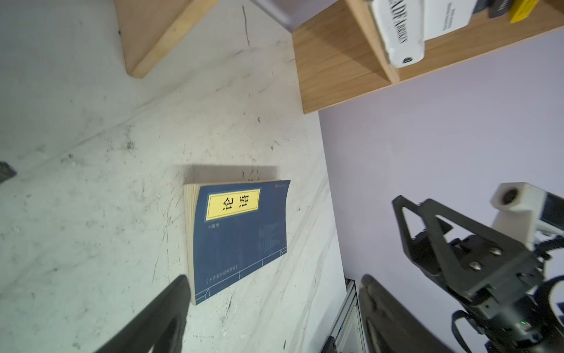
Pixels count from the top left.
To grasp the yellow label at (228, 204), the gripper must open about 3.1 centimetres.
The camera sees the yellow label at (228, 204) at a depth of 26.1 centimetres.
